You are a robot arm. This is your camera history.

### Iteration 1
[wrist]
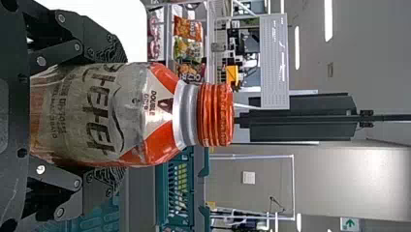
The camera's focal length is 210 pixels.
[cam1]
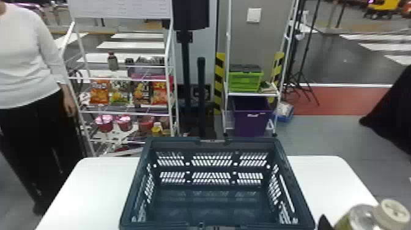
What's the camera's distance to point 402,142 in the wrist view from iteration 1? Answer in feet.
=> 7 ft.
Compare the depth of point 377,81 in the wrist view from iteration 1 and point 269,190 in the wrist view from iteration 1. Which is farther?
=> It's point 377,81 in the wrist view from iteration 1.

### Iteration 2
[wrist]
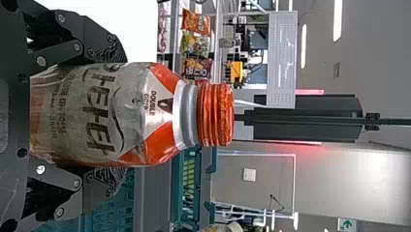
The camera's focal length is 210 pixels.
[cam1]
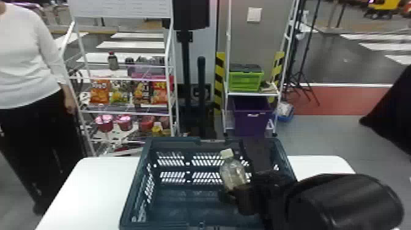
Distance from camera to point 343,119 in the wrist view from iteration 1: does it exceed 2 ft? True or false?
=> true
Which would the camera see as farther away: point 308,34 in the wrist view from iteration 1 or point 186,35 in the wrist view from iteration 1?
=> Point 308,34 in the wrist view from iteration 1 is deeper.
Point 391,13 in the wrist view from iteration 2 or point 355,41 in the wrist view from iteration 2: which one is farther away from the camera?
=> That's point 355,41 in the wrist view from iteration 2.
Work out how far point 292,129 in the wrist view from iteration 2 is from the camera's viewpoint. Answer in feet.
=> Somewhere near 5 ft.
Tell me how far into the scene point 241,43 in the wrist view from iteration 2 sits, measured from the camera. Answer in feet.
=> Its depth is about 26 ft.
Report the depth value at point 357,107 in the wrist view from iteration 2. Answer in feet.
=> Looks like 5 ft.
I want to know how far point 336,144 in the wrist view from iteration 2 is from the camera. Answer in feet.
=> About 7 ft.
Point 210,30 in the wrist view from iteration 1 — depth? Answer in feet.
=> Depth: 5 ft.
